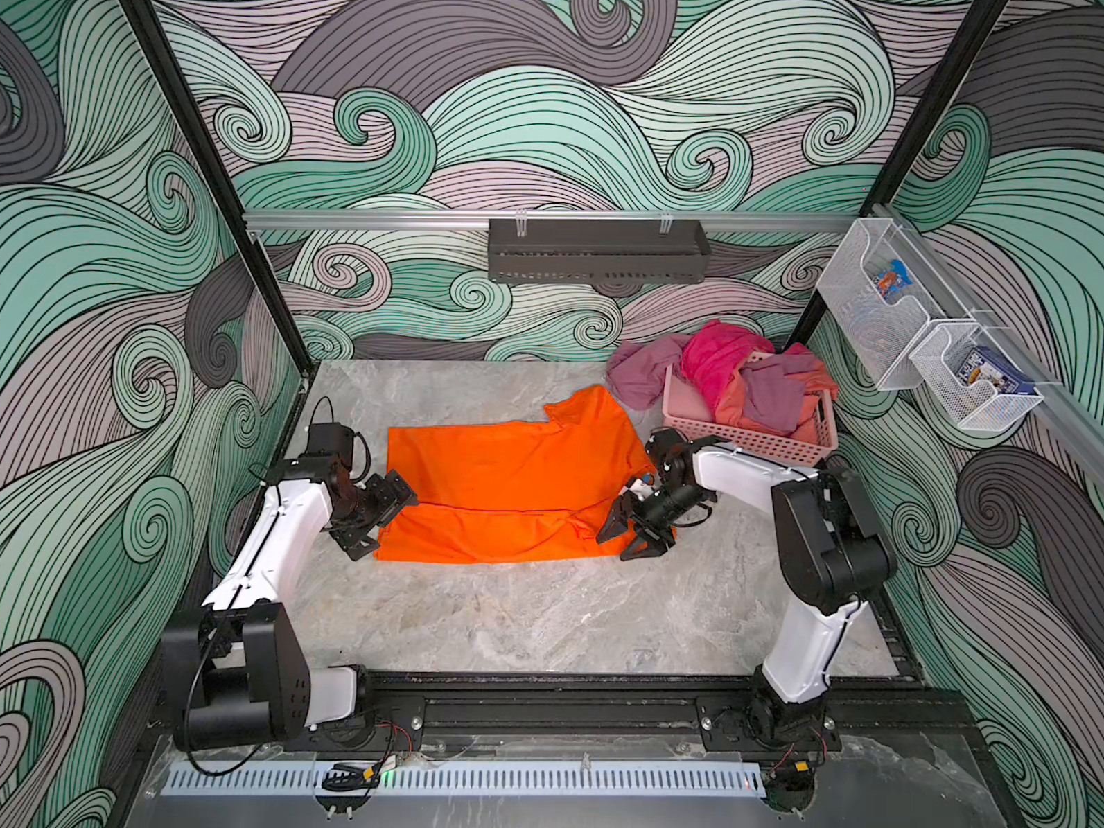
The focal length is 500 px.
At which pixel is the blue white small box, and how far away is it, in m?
(981, 364), 0.680 m
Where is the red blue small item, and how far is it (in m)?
(897, 275), 0.841 m
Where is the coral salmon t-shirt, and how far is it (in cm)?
(817, 384), 108.6 cm
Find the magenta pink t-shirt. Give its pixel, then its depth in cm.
(714, 354), 108.9 cm
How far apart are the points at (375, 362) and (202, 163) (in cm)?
53.2
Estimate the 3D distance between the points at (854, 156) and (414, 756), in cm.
121.5
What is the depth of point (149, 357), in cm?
75.7
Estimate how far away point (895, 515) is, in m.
0.915
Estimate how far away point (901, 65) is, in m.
0.776
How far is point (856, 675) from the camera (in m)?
0.802
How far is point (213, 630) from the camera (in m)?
0.441
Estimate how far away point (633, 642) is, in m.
0.827
